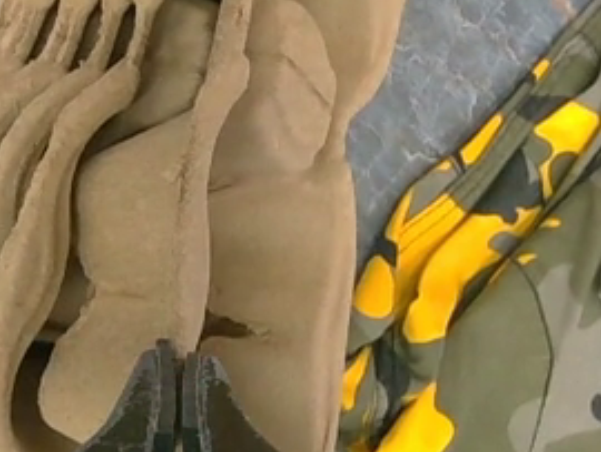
- what is distance between point <5, 246> and point <544, 243>
Give it in cm. Round it. Use a full sentence.
- Point <544, 243> lies at a distance from point <5, 246> of about 30 cm.
- From the camera, how far is point <5, 246> in cm? Round it. Use a full sentence.
- The depth of point <5, 246> is 17 cm.
- How far is point <544, 243> from me, looking through this camera in cm? Round it. Use a full sentence.
- Measured from the camera, point <544, 243> is 41 cm away.
- what is distance of point <101, 163> to the camera
Give it in cm. Round it. Use a full sentence.
- The camera sees point <101, 163> at a depth of 17 cm.
